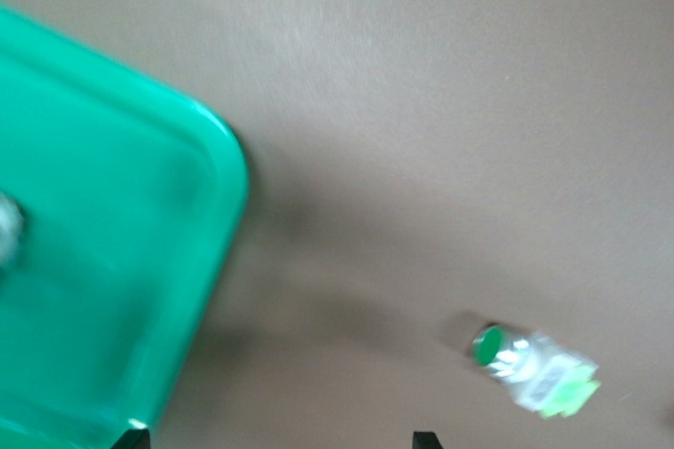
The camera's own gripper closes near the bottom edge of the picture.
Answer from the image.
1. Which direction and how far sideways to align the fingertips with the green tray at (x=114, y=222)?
Roughly 10.1 cm to the left.
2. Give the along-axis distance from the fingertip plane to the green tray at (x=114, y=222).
Roughly 9.4 cm.
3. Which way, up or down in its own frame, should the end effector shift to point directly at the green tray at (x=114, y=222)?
Go up.
